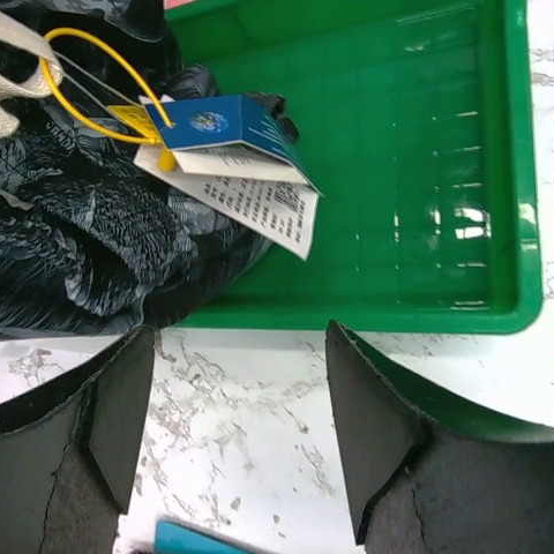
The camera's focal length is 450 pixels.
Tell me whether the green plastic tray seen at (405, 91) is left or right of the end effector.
Right.
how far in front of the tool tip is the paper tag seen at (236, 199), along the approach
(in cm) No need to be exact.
9 centimeters.
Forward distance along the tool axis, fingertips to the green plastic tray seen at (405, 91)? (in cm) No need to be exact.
23 centimeters.
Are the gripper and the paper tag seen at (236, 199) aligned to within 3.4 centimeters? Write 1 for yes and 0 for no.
1
